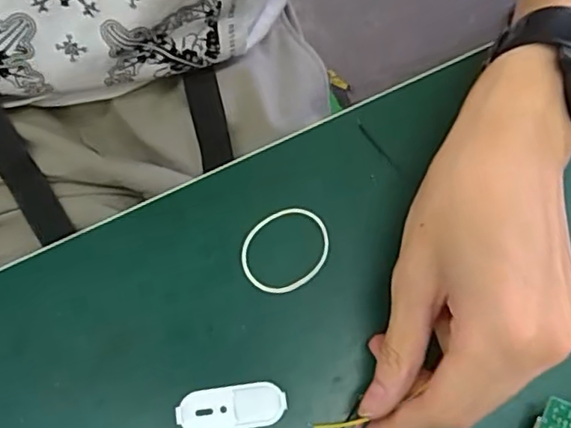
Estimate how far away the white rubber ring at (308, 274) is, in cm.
29.9
